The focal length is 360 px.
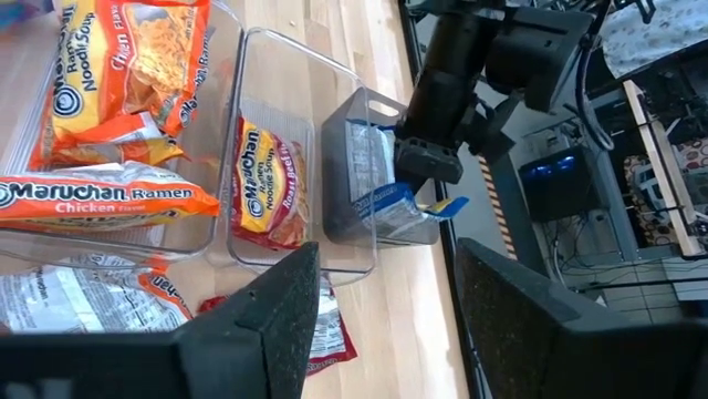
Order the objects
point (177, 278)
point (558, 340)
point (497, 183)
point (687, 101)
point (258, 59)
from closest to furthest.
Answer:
1. point (558, 340)
2. point (177, 278)
3. point (258, 59)
4. point (497, 183)
5. point (687, 101)

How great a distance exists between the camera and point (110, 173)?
239mm

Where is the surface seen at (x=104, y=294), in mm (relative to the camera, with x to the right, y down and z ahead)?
(-176, 68, 252)

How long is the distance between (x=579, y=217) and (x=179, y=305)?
339.8 cm

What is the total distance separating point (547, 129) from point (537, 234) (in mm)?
949

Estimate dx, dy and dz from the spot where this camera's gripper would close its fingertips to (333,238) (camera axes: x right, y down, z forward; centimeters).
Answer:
(-3.6, 3.3, 34.6)

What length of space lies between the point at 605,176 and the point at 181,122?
3148mm

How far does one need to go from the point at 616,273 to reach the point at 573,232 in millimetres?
525

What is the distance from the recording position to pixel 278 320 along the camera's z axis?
65 millimetres

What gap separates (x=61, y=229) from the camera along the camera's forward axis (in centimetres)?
22.0

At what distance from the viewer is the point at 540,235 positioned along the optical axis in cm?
285.7

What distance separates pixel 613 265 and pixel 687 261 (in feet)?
1.508

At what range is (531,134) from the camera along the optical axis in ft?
10.720

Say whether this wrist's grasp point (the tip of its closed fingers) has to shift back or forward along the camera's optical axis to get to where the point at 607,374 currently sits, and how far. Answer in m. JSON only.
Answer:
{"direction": "back", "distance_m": 0.058}

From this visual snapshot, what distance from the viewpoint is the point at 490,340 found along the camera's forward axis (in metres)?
0.086

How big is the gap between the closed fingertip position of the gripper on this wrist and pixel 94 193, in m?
0.200

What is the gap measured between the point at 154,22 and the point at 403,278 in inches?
16.73

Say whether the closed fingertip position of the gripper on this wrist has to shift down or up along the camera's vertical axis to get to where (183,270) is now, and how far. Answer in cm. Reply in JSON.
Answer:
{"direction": "down", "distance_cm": 5.1}

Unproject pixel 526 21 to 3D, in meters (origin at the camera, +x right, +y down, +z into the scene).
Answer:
(0.140, -0.143, 0.291)

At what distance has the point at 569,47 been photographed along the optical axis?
10.63 inches

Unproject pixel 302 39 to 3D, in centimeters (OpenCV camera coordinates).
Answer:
(-7.6, -23.3, 53.0)

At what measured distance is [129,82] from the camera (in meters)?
0.279

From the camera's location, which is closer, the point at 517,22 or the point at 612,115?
the point at 517,22

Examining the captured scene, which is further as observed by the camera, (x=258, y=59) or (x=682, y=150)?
(x=682, y=150)

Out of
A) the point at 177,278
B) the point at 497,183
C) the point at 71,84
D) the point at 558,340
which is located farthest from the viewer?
the point at 497,183

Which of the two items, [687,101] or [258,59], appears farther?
[687,101]

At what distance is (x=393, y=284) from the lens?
1.687ft
